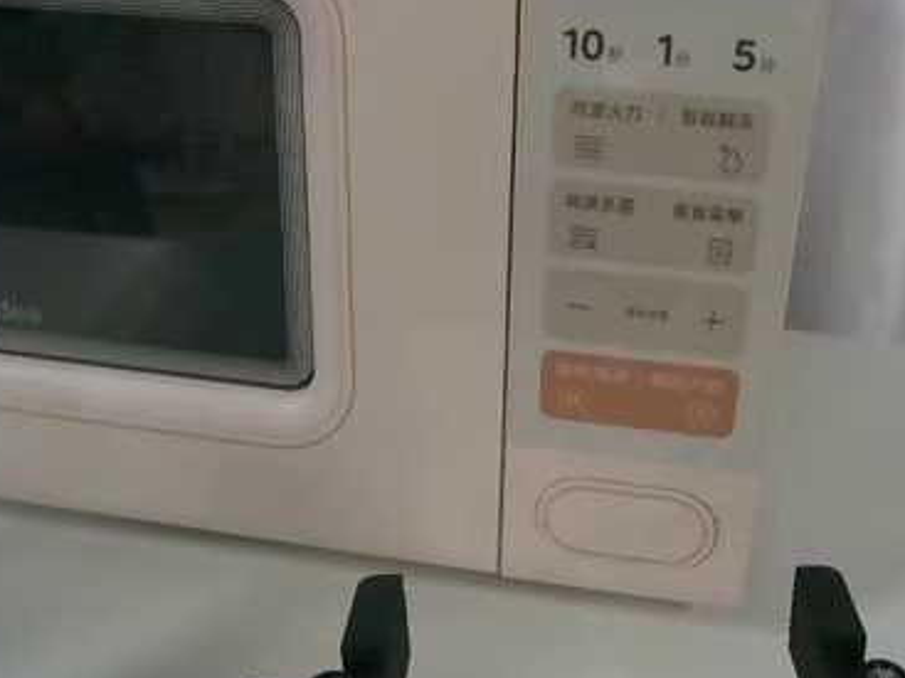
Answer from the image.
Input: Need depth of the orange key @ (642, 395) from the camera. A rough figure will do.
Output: 11 inches
